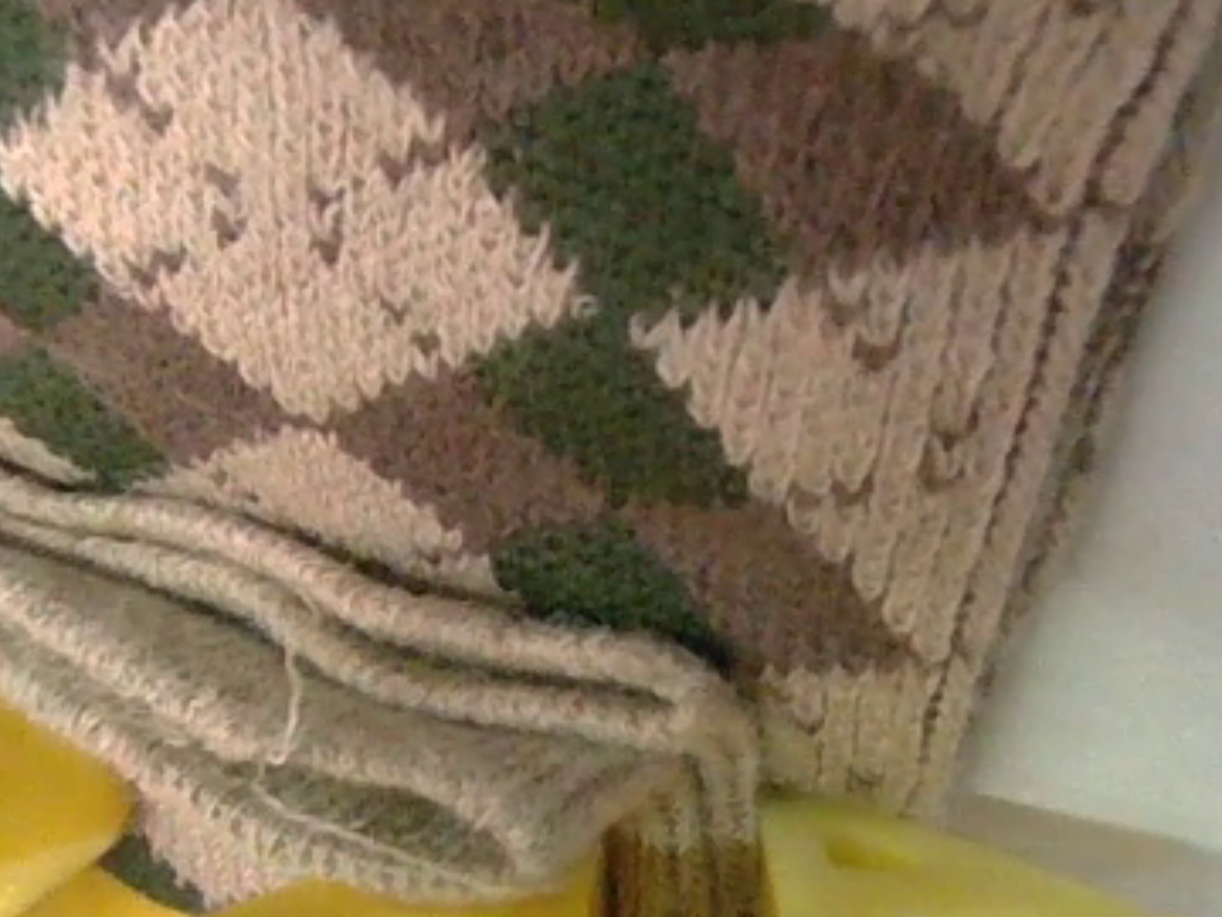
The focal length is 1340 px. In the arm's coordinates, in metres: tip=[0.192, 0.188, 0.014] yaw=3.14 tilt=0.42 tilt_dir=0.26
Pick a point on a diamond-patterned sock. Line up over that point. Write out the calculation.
Diamond-patterned sock: pixel (487, 100)
Where the gripper would land: (691, 847)
Gap right in the picture ≈ -0.008 m
Gap up in the picture ≈ 0.056 m
Picture right, in the arm's axes = (cos(yaw), sin(yaw)) = (cos(3.14), sin(3.14)) = (-1.000, 0.002)
Picture up, in the arm's axes = (-sin(yaw), cos(yaw)) = (-0.002, -1.000)
Move = gap right × picture right + gap up × picture up = -0.008 × (-1.000, 0.002) + 0.056 × (-0.002, -1.000) = (0.008, -0.056) m
Goal = tip + move = (0.192, 0.188) + (0.008, -0.056) = (0.200, 0.132) m
Distance to move = √(0.008² + (-0.056)²) = 0.057 m
Already lined up (within 0.02 m)? 0.057 ≥ 0.02, so no
